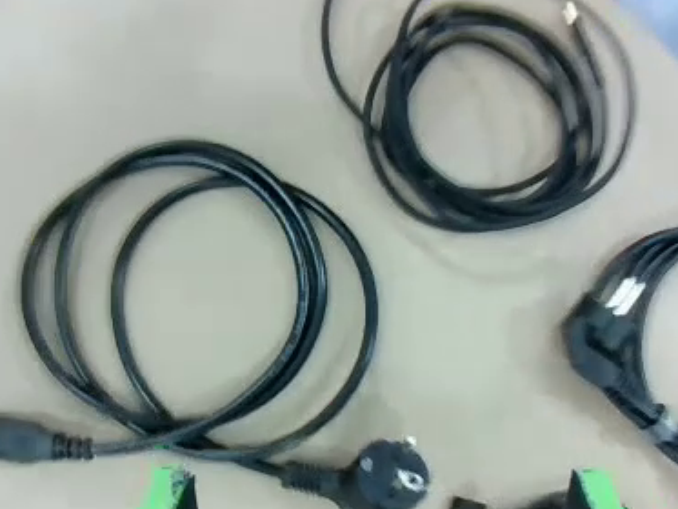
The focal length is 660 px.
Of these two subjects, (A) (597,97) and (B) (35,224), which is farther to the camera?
(A) (597,97)

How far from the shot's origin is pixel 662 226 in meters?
0.369

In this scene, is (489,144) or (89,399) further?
(489,144)

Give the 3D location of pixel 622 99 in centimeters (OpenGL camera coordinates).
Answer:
(17.8, 10.2, -38.3)

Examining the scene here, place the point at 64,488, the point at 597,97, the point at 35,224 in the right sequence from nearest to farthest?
1. the point at 64,488
2. the point at 35,224
3. the point at 597,97

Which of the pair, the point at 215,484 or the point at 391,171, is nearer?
the point at 215,484

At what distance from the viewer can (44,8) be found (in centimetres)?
34.3

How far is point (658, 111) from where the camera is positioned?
15.19 inches

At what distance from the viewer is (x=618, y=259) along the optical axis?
35.3 cm

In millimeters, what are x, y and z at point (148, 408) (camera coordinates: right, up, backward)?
(-95, -74, -308)

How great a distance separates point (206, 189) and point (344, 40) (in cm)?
11.7

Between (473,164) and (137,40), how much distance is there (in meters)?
0.200

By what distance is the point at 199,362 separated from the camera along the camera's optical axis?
12.45 inches

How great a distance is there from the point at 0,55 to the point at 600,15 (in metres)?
0.373

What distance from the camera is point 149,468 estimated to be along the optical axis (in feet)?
0.992

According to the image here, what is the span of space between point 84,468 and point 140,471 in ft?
0.096

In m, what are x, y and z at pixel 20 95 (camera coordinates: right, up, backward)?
(-0.177, 0.092, -0.331)

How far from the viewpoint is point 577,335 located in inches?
12.66

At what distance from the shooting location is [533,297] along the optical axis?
0.347 meters

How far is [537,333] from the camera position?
0.343 meters

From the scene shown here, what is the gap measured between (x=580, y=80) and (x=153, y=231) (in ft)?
0.848

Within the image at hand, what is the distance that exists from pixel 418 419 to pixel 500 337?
0.062 metres

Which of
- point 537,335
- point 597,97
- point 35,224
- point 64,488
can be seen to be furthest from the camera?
point 597,97
